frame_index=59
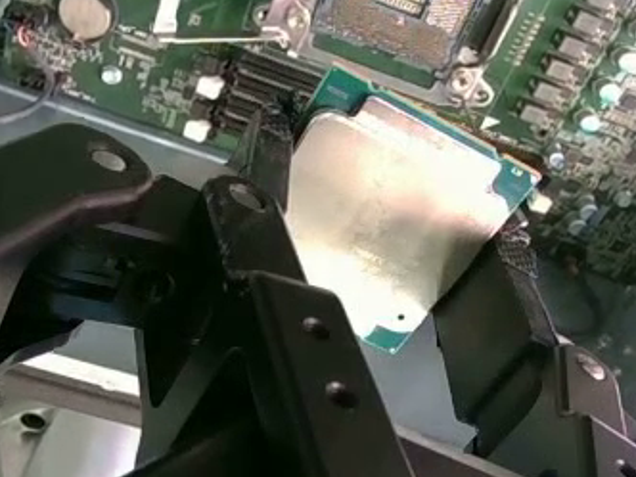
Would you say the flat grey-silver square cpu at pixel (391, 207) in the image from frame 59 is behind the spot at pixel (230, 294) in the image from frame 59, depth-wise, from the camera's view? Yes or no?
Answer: yes
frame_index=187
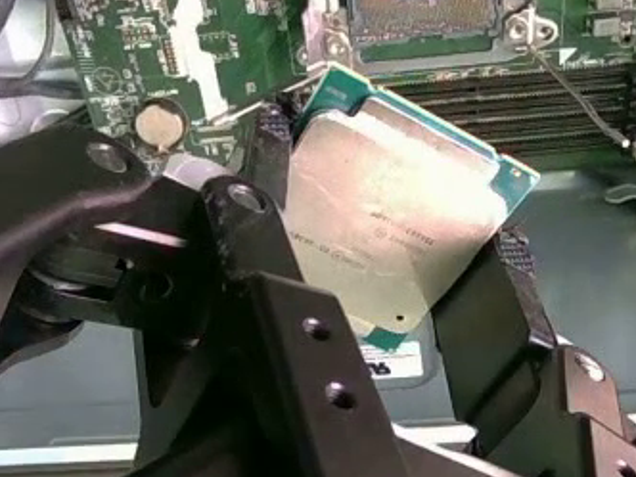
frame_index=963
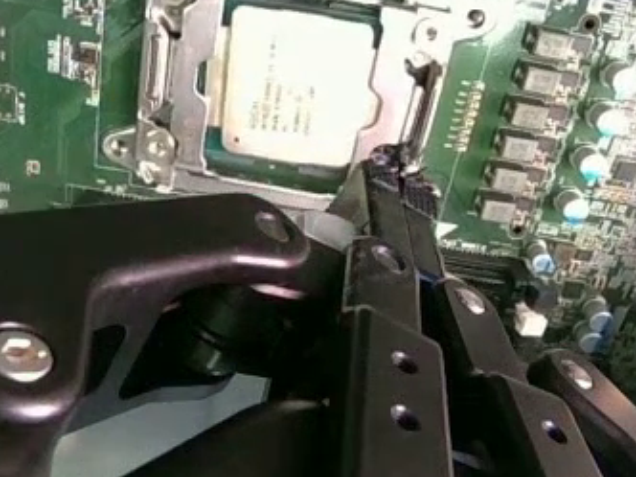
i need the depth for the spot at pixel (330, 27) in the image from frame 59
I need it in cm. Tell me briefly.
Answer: Looks like 29.7 centimetres.
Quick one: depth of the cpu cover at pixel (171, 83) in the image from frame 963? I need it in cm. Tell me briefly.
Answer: Looks like 21.2 centimetres.
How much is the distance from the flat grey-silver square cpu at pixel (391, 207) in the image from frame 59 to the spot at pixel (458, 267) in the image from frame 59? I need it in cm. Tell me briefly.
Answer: ~1.9 centimetres
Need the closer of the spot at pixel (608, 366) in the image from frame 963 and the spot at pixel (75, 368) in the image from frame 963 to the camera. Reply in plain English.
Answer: The spot at pixel (75, 368) in the image from frame 963, I think.
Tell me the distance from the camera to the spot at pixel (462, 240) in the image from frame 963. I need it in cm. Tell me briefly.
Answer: Close to 24.4 centimetres.
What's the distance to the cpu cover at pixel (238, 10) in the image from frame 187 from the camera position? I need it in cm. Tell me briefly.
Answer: Looks like 29.8 centimetres.
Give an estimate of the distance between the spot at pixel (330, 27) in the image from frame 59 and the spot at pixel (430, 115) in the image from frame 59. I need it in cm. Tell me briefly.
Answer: Around 16.1 centimetres, point to point.
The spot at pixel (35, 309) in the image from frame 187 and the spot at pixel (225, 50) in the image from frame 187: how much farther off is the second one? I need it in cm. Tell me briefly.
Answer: I'd say 20.0 centimetres.
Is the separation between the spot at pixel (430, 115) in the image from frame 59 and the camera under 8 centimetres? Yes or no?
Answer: no
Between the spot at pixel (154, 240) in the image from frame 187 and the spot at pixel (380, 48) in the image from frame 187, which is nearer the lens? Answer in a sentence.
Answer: Pretty sure it's the spot at pixel (154, 240) in the image from frame 187.
